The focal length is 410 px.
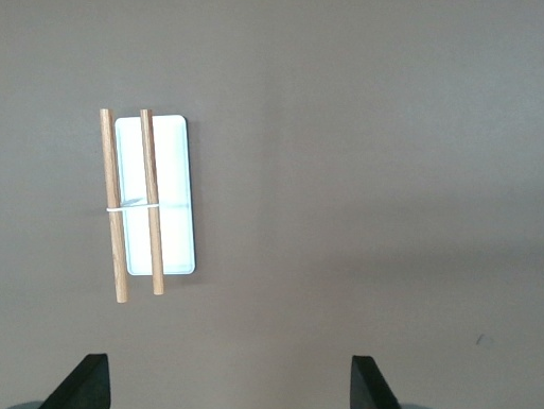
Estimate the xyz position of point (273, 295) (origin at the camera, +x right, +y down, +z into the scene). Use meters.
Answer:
(0.001, 0.144, 0.644)

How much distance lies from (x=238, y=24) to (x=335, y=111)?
0.19 meters

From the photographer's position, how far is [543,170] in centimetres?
62.7

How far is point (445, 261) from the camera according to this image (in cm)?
64.0

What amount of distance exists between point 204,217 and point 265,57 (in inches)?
9.94

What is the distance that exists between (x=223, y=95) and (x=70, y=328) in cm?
44.8

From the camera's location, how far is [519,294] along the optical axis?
64.5 cm

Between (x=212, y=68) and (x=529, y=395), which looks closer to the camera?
(x=212, y=68)

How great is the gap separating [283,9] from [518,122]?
1.248ft

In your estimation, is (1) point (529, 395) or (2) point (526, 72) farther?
(1) point (529, 395)

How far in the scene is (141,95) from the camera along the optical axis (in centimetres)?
61.3

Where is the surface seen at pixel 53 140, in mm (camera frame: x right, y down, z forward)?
(-335, -98, 619)

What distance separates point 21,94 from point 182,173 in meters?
0.27

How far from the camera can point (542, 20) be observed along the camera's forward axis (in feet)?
1.99

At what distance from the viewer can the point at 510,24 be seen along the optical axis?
23.88 inches

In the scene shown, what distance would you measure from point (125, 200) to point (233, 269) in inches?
7.79

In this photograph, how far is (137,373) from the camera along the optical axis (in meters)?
0.66

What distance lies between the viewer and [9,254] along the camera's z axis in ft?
2.09

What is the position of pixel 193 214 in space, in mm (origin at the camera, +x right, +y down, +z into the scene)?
(-121, 15, 631)

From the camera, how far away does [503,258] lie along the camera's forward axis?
0.64 meters

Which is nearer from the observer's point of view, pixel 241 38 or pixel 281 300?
pixel 241 38
